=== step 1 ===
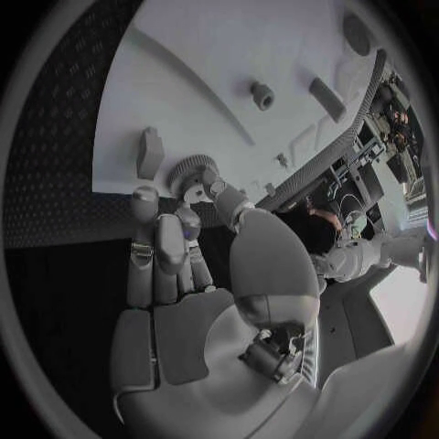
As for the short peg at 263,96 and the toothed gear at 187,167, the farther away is the toothed gear.
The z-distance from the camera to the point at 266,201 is 45.4 cm.
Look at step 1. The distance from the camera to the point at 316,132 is 15.8 cm.
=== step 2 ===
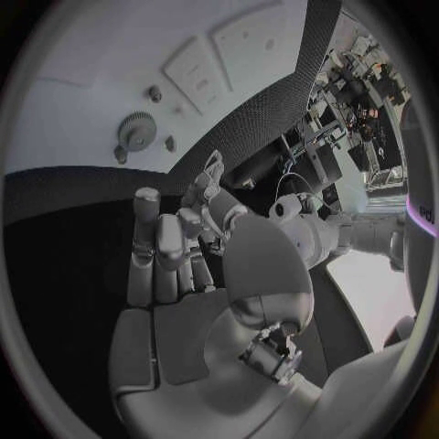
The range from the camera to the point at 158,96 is 11.2 cm.
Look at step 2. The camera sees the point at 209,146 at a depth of 33.5 cm.
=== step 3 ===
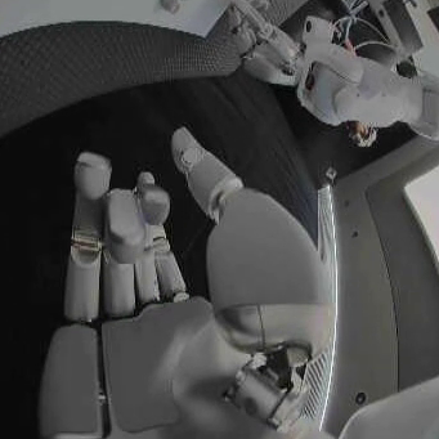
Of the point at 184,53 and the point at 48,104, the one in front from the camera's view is the point at 48,104.
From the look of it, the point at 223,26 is 29.8 cm from the camera.
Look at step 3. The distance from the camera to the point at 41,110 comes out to 12.7 cm.
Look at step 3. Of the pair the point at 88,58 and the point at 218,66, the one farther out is the point at 218,66.
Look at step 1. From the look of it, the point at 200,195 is 13.8 cm from the camera.
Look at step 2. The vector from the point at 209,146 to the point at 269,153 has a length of 125.7 cm.
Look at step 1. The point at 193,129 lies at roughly 9.4 cm from the camera.
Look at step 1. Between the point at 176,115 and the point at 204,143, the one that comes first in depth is the point at 176,115.
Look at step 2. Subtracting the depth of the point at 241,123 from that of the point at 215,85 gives -15.5 cm.
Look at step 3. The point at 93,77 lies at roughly 16.9 cm from the camera.
